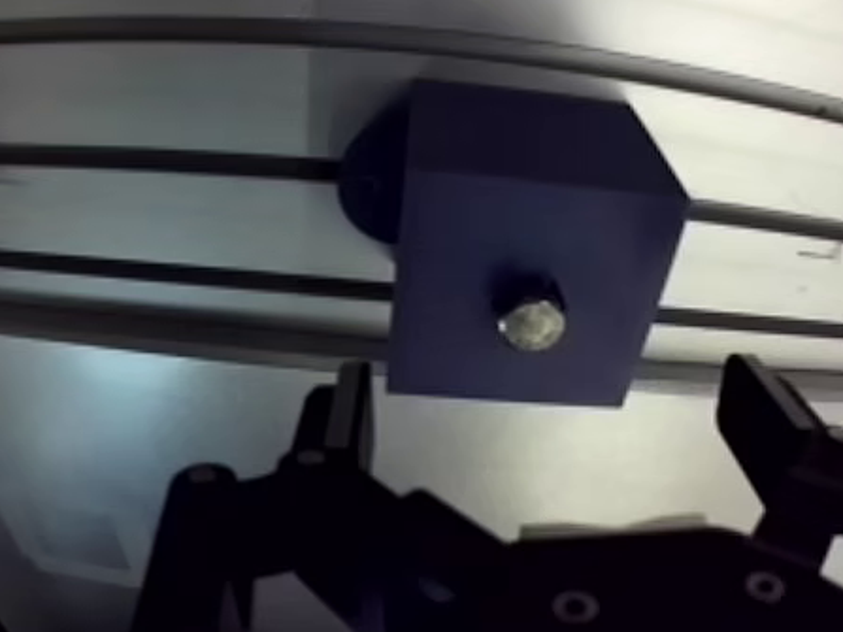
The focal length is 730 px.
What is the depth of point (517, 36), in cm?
22.1
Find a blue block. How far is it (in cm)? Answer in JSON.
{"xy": [528, 244], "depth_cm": 18.6}
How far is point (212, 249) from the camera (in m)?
0.271
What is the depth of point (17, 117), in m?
0.237
